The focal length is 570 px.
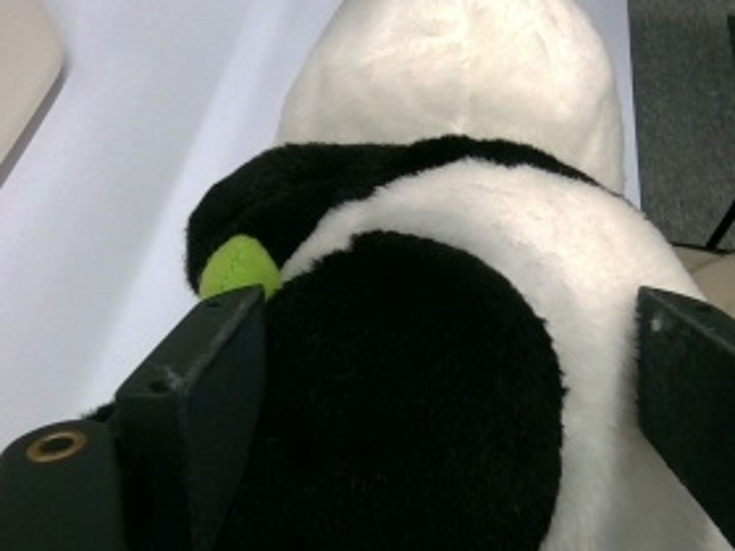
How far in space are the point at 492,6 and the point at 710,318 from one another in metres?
0.12

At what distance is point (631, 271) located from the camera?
4.16 inches

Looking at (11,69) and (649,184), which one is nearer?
(11,69)

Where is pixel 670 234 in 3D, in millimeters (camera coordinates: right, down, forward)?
(576, -77, 1050)

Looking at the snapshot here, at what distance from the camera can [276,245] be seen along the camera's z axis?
11.2cm

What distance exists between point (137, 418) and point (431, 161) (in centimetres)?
7.7

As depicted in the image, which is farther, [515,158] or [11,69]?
[11,69]

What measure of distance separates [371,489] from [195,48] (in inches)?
11.69

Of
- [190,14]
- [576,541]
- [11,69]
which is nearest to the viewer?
[576,541]

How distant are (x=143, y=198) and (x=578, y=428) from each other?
247 mm

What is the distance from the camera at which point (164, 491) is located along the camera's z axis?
0.222 ft

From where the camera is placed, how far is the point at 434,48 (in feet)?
0.55

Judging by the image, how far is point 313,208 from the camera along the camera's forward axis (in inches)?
4.50

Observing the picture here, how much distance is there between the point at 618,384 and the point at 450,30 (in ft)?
0.39

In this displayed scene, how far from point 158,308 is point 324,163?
5.87 inches

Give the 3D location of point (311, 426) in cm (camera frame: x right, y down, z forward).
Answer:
(-0.9, 2.4, 8.9)

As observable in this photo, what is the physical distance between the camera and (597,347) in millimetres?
95

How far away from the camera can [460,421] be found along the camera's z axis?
0.10m

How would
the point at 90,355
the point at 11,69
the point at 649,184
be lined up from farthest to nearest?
the point at 649,184
the point at 11,69
the point at 90,355

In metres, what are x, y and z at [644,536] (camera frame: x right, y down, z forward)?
(0.045, 0.042, 0.089)

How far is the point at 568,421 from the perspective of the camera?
0.297ft

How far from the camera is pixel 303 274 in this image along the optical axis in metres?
0.10

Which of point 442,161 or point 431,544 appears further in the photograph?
point 442,161
